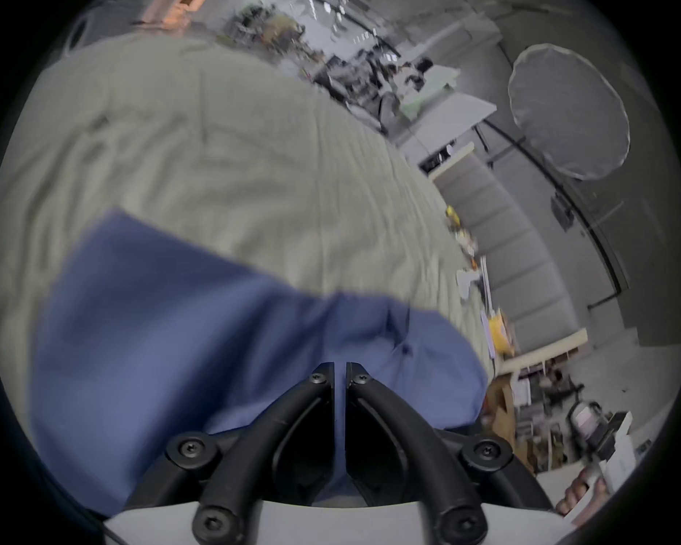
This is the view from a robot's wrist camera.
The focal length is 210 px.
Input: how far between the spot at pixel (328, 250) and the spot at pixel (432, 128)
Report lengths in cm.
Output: Taking depth into account, the spot at pixel (328, 250) and the spot at pixel (432, 128) are 337.7cm apart.
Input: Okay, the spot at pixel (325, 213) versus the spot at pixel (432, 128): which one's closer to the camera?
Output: Between the spot at pixel (325, 213) and the spot at pixel (432, 128), the one that comes first in depth is the spot at pixel (325, 213).
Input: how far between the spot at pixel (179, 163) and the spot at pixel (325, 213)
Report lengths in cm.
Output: Going straight from the spot at pixel (179, 163) to the spot at pixel (325, 213) covers 16.3cm.
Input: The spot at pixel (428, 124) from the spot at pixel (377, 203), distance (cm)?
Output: The actual distance between the spot at pixel (428, 124) and the spot at pixel (377, 203) is close to 334.0cm.
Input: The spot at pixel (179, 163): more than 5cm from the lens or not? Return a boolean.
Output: true
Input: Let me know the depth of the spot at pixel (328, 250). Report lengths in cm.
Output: The spot at pixel (328, 250) appears at a camera distance of 20.6cm.
